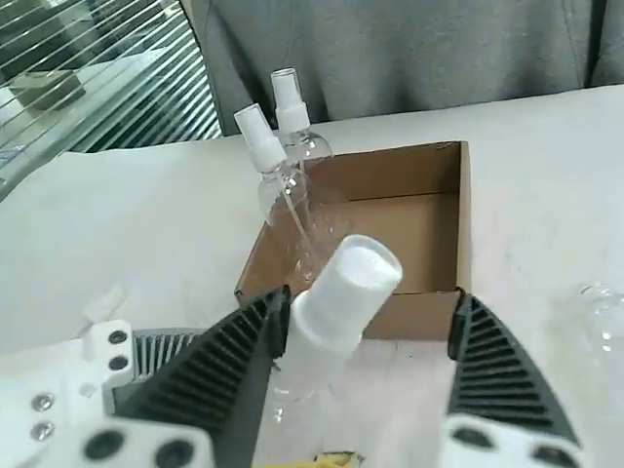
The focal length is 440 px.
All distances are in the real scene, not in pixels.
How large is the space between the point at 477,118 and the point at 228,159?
0.28 m

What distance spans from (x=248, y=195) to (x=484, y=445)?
0.41 meters

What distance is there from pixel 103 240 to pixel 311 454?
339 millimetres

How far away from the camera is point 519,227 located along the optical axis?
326 millimetres

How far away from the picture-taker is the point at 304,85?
1.729ft

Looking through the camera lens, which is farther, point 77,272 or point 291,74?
point 77,272

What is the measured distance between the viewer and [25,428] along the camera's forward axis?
0.366 ft

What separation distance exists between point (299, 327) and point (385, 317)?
16.3cm

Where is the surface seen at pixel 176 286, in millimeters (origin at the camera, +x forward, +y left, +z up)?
(394, 129, -46)

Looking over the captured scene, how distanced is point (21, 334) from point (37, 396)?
14.01 inches

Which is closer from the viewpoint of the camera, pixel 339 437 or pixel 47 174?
pixel 339 437

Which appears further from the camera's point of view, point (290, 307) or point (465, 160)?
point (465, 160)

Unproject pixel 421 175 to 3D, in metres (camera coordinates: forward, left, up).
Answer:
(0.367, -0.084, 0.049)

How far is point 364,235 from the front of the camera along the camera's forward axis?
371 mm

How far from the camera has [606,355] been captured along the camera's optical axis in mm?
246

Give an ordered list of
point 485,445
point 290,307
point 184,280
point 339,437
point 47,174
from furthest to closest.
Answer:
point 47,174
point 184,280
point 339,437
point 290,307
point 485,445

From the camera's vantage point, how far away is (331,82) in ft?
1.66

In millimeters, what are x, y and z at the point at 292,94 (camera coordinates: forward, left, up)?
(305, 19, 97)

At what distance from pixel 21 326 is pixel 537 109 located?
52.7cm

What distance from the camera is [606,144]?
1.166 ft

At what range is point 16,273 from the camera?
0.48 metres

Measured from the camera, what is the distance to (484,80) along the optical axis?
0.44 m

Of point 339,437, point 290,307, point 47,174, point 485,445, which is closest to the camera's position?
point 485,445
